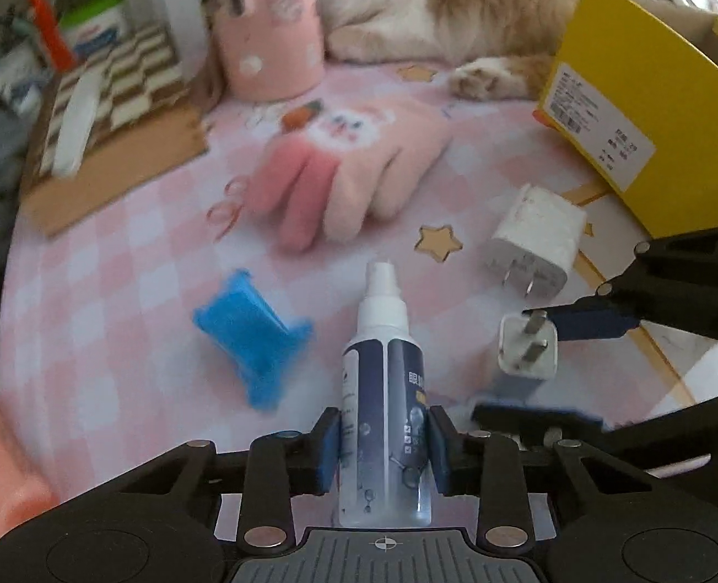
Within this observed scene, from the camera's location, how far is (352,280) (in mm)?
210

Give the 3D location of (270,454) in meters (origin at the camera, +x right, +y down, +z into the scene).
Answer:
(-0.021, 0.037, 0.087)

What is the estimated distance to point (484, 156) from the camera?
26.2 centimetres

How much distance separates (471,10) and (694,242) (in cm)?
30.0

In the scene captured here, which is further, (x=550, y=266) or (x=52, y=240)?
(x=52, y=240)

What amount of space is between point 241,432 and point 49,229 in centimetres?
21.6

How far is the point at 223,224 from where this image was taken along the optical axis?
23.7 cm

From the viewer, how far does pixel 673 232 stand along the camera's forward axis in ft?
0.638

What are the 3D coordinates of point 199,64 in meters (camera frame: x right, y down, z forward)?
(-0.150, -0.210, 0.319)

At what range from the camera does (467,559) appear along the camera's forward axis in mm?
52

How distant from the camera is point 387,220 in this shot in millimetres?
231

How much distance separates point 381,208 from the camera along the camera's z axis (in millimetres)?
213

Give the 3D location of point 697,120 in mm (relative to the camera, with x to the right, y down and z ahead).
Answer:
(175, -95, 148)

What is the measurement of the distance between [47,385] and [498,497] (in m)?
0.238

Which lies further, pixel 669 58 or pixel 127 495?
pixel 669 58

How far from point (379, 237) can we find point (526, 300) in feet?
0.281

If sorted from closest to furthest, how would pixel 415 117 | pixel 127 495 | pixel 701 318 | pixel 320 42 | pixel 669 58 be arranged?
pixel 127 495, pixel 701 318, pixel 669 58, pixel 415 117, pixel 320 42

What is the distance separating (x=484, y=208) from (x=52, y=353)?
275 millimetres

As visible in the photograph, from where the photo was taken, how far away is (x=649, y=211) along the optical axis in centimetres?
20.8

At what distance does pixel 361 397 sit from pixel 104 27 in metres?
0.521

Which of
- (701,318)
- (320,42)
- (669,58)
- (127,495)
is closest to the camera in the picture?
(127,495)

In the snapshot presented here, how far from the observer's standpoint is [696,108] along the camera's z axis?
14.5 cm

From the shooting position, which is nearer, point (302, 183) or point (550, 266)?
point (550, 266)
